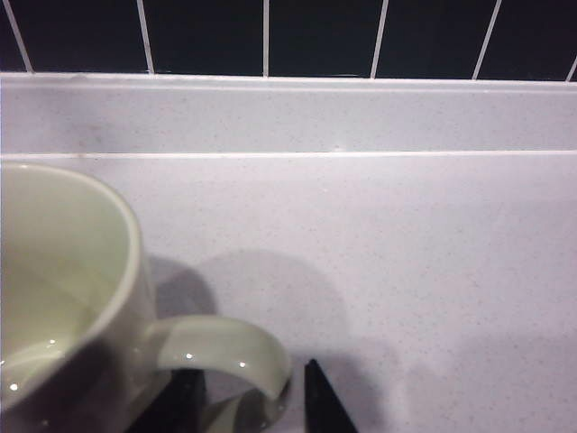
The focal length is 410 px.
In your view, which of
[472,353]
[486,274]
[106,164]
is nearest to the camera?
[472,353]

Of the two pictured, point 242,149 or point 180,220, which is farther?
point 242,149

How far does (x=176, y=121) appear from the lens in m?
0.287

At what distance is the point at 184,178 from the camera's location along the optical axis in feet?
0.929

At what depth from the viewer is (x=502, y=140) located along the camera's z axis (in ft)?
1.073

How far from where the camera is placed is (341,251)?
0.776 feet

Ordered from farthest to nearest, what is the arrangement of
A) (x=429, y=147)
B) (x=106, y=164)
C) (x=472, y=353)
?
(x=429, y=147) > (x=106, y=164) > (x=472, y=353)

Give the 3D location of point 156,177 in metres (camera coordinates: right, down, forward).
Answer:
(-0.094, -0.026, 0.282)

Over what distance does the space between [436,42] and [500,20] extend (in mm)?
46

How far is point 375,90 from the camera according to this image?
29.1 cm

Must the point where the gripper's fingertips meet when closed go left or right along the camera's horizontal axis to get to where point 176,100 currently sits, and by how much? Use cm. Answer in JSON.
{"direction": "left", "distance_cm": 7.0}

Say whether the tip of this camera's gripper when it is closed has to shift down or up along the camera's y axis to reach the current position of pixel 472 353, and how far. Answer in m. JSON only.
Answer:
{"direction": "down", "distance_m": 0.026}

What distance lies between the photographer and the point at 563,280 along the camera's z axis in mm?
230

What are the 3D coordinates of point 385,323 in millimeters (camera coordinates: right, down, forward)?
(44, 52, 199)

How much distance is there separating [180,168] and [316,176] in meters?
0.097

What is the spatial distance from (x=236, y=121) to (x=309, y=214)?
3.51 inches

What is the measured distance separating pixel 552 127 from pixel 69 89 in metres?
0.354

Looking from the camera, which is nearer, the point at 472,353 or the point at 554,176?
the point at 472,353

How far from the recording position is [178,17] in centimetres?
26.1

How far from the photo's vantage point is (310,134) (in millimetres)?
305

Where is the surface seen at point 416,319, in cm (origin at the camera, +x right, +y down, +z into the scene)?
(6.0, 5.1, 20.2)

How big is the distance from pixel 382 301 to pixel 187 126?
0.180 metres

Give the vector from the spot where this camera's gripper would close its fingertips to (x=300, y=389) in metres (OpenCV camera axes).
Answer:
(0.012, 0.035, 0.075)

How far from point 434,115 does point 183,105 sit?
7.16 inches

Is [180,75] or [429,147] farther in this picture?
[429,147]

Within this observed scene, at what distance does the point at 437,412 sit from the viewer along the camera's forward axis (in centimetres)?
16.7

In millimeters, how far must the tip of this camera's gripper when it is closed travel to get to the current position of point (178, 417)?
20
